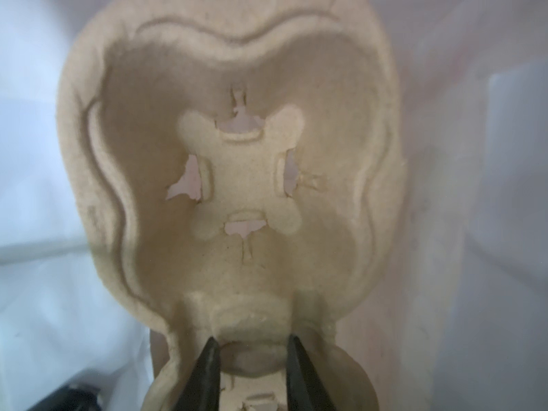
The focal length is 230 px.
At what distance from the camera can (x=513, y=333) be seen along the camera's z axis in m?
0.279

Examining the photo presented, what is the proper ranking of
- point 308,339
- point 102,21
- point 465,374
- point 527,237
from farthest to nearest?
point 527,237
point 465,374
point 308,339
point 102,21

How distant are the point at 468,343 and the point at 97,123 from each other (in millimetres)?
383

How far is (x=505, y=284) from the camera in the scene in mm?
299

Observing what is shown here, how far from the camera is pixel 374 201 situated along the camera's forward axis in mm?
87

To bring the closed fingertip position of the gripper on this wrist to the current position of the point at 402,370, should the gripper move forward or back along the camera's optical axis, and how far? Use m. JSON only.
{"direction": "forward", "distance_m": 0.175}

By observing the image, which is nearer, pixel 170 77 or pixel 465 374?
pixel 170 77

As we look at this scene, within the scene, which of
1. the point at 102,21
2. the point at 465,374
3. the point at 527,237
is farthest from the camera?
the point at 527,237

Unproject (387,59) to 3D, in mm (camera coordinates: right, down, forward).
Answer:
(34, -41, 75)

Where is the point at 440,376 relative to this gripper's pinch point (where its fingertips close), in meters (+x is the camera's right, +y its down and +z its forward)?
(0.190, 0.122, 0.172)

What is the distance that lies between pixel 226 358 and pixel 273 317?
2.3cm

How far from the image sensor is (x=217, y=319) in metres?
0.086

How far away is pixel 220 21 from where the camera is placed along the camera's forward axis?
65 millimetres

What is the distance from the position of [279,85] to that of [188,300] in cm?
8.7

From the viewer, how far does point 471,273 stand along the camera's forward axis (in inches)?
12.01

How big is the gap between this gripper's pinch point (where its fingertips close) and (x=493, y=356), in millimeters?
322

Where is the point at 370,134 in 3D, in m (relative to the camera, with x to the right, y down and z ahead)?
(0.032, -0.022, 0.083)

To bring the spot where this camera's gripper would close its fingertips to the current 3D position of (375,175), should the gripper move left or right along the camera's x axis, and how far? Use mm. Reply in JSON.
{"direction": "right", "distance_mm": 43}

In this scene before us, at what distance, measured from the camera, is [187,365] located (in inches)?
3.29

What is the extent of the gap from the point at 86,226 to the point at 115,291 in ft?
0.076

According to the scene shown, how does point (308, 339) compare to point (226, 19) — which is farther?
point (308, 339)

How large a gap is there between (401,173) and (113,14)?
0.322 feet

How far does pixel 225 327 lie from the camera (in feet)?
0.280

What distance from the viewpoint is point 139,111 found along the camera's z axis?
7.8 centimetres

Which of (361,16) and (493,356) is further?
(493,356)

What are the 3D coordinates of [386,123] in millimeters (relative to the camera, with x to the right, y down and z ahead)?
(36, -25, 80)

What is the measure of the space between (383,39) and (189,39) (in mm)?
57
